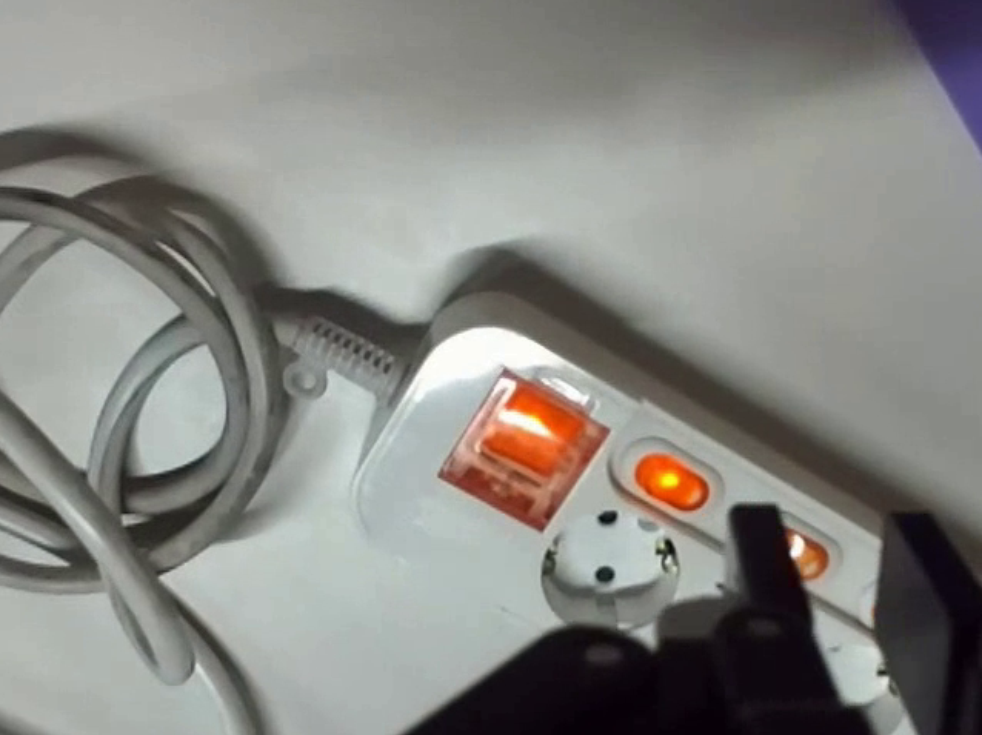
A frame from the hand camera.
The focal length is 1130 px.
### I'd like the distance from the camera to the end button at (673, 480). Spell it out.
thirty centimetres

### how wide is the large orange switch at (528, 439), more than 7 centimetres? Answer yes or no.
no

